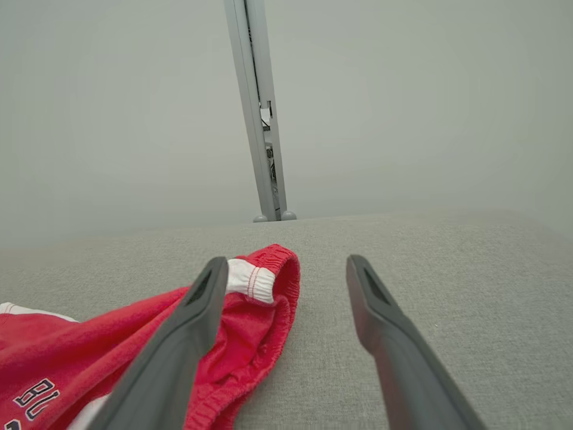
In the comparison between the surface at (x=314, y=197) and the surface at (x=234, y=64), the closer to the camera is the surface at (x=234, y=64).
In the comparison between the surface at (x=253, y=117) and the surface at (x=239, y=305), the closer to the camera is the surface at (x=239, y=305).
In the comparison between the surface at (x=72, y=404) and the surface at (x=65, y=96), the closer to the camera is the surface at (x=72, y=404).
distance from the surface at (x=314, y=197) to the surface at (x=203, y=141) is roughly 29.3 cm
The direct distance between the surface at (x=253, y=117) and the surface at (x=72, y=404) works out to 59.7 cm.
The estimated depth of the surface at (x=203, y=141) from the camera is 68.1 cm.
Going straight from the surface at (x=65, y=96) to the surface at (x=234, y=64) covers 38.2 cm.
